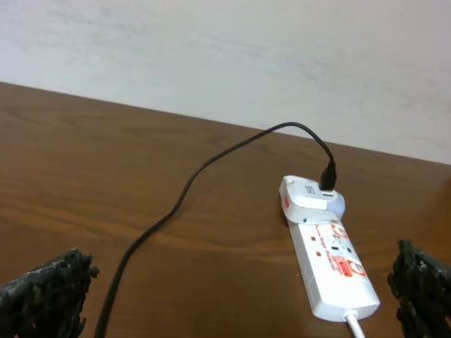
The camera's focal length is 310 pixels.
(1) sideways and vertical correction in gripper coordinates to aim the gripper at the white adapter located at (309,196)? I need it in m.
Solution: right 0.083 and down 0.101
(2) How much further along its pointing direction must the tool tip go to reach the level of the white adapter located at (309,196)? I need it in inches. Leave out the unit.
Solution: 8.9
